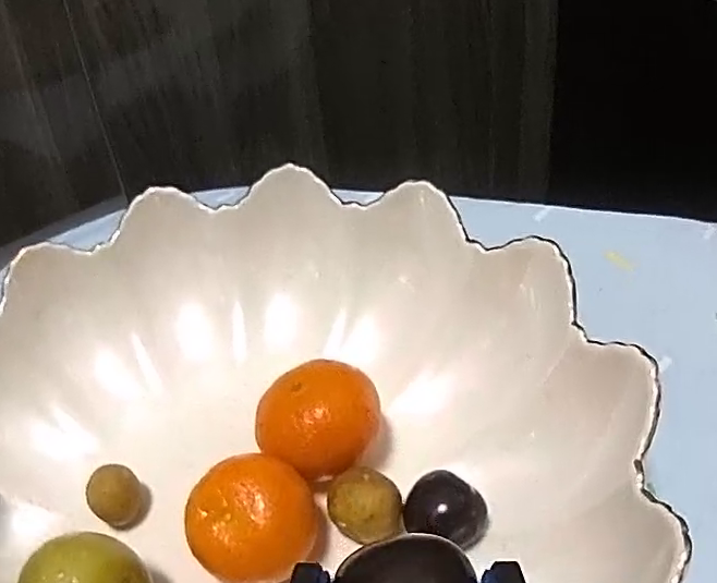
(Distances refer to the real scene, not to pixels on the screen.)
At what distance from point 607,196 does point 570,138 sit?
0.224 feet

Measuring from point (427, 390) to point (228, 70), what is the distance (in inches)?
14.04

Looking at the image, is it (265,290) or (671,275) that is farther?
(671,275)

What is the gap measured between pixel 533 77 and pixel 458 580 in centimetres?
59.5

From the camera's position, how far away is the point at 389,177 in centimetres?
64.6

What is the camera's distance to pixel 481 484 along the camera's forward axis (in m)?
0.232

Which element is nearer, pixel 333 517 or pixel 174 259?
pixel 333 517

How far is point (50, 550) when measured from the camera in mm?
180

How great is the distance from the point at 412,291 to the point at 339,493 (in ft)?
0.304

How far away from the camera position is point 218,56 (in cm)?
50.1

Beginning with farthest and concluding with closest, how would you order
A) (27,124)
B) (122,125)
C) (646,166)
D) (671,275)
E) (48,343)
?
1. (646,166)
2. (122,125)
3. (27,124)
4. (671,275)
5. (48,343)

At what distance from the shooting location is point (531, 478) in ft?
0.718

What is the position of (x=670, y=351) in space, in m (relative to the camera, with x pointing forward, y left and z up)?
(0.283, -0.142, -0.024)

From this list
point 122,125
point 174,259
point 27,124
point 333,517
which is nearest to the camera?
point 333,517

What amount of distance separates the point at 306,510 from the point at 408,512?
1.36 inches

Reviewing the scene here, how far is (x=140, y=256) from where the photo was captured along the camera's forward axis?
0.958ft

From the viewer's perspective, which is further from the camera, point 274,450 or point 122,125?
point 122,125

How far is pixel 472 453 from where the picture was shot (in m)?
0.241

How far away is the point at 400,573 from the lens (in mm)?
111

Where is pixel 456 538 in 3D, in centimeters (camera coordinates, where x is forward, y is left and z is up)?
(20.8, -3.2, -8.1)

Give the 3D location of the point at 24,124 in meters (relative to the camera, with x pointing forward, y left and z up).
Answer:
(0.456, 0.252, 0.134)

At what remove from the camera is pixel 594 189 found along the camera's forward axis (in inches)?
24.11

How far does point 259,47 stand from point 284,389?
1.203 feet
